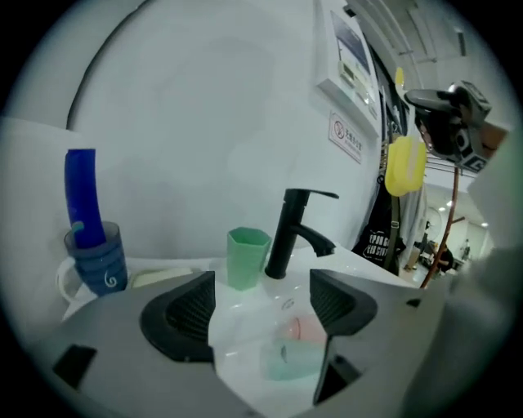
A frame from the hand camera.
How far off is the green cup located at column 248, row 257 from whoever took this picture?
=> approx. 17 centimeters
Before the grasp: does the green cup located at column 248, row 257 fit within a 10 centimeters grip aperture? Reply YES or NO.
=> YES
